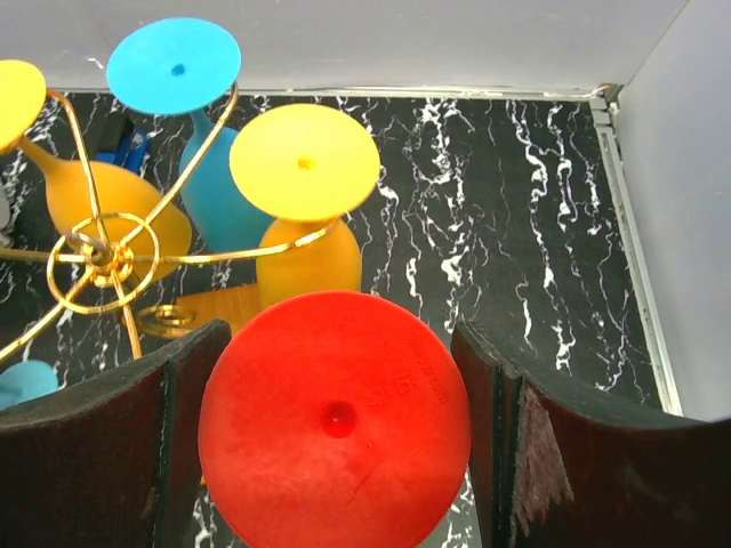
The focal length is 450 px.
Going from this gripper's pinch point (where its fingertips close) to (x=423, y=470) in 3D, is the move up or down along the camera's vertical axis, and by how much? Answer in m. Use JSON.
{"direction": "down", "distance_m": 0.036}

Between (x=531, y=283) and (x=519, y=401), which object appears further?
(x=531, y=283)

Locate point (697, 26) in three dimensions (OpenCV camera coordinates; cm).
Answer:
(41.3, -31.4, 55.6)

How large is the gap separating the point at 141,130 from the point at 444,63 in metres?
0.460

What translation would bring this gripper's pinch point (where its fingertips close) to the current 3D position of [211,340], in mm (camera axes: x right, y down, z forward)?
(-36, 1, -21)

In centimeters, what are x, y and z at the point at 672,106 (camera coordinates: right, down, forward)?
(41.0, -23.0, 59.5)

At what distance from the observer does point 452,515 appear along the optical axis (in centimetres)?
47.1

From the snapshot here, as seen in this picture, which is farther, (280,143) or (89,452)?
(280,143)

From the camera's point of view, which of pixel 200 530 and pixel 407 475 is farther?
pixel 200 530

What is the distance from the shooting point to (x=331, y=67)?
2.220 feet

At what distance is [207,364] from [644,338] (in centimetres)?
57.7

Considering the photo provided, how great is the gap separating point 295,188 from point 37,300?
504 millimetres

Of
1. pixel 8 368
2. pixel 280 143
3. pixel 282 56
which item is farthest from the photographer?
pixel 282 56

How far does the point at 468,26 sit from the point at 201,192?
48.8 cm

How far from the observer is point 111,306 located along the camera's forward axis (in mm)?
216

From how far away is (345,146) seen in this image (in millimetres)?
229

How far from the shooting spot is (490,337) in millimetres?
124

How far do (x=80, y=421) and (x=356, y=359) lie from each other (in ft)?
0.238

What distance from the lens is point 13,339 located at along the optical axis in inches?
20.88

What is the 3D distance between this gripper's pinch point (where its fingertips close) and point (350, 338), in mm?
21

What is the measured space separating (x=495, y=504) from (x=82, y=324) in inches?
22.52

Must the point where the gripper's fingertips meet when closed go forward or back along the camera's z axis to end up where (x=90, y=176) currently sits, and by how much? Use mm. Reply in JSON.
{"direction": "forward", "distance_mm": 98}

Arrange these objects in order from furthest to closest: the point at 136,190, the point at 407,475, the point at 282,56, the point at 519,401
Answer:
the point at 282,56
the point at 136,190
the point at 407,475
the point at 519,401

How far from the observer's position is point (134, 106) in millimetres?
237

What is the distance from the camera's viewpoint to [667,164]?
59.6 centimetres

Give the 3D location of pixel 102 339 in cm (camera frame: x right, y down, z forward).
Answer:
(-31.6, 7.3, 53.3)

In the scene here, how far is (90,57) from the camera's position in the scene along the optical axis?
66.0 centimetres
